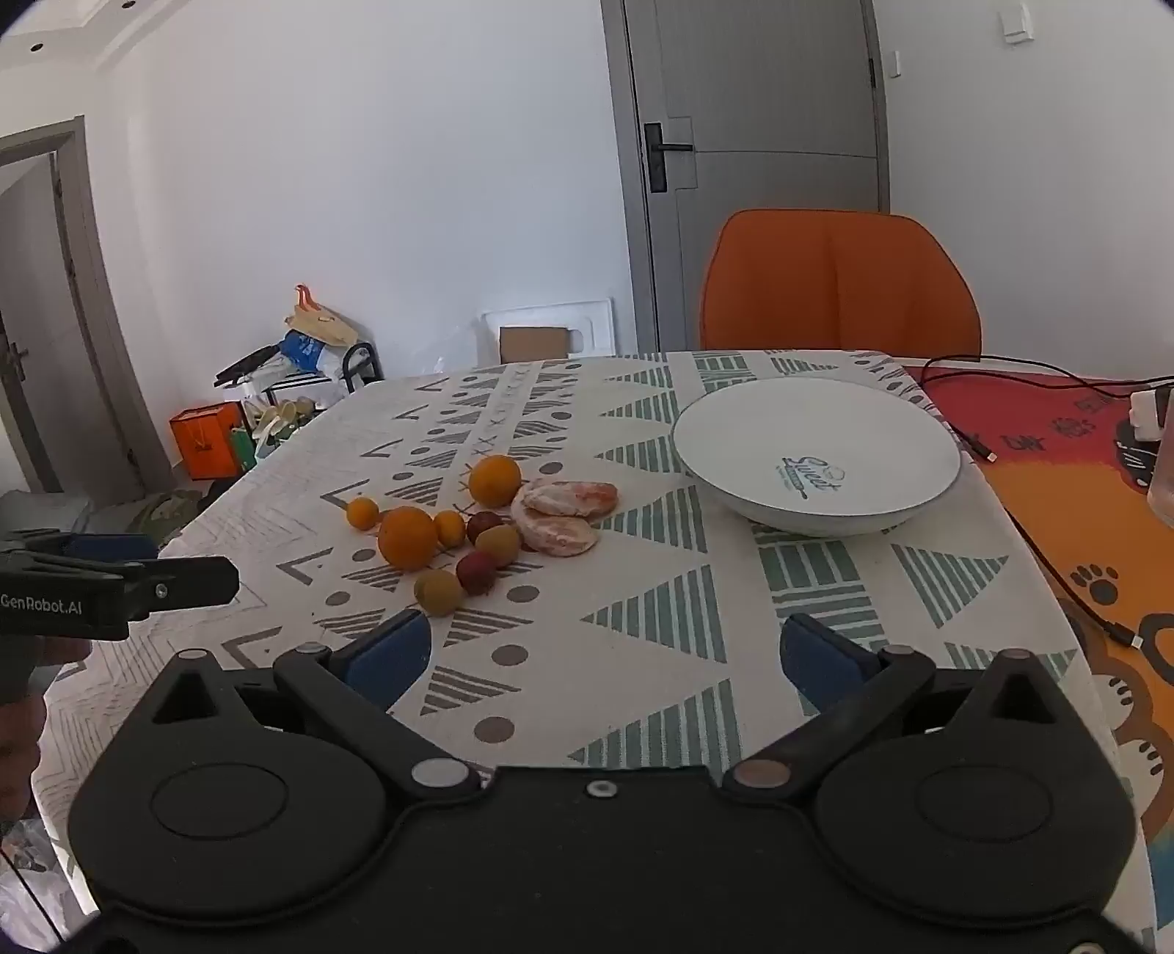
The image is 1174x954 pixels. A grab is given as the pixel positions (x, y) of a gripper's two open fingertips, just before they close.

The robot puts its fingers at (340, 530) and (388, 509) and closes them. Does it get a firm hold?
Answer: Yes

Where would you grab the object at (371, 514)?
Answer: [[336, 525], [393, 512]]

